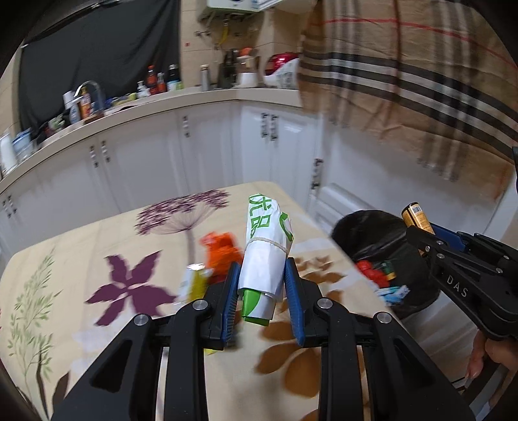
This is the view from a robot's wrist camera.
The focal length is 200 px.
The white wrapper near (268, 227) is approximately 26 millimeters in width.
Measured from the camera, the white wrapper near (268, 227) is 124 millimeters away.
